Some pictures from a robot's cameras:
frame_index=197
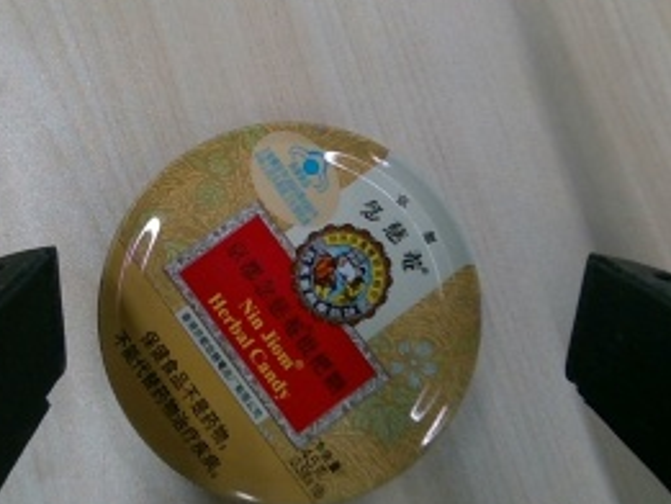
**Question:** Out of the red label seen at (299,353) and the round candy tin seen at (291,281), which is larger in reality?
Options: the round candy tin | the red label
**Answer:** the round candy tin

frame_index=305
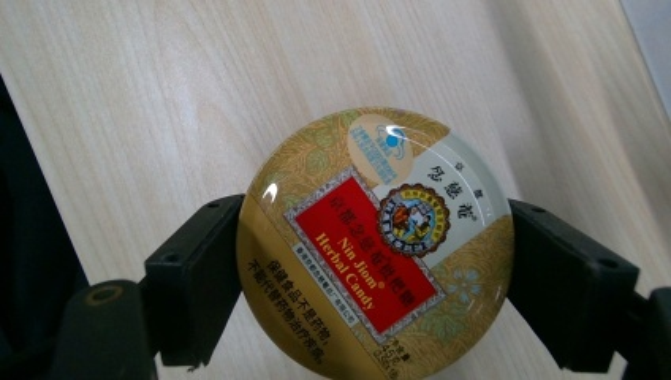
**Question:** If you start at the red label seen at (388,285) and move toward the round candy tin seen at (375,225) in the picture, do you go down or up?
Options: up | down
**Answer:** up

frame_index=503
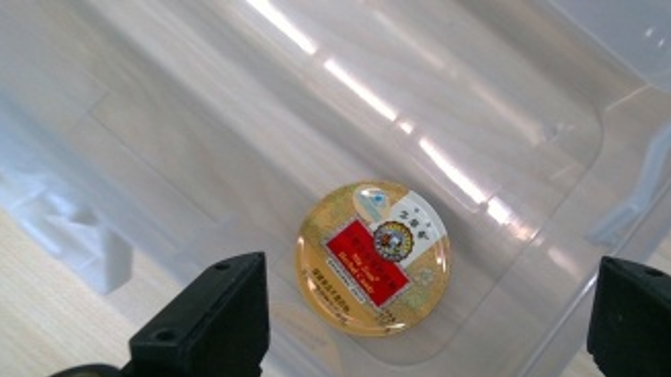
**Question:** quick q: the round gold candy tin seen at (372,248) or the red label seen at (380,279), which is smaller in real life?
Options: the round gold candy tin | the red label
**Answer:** the red label

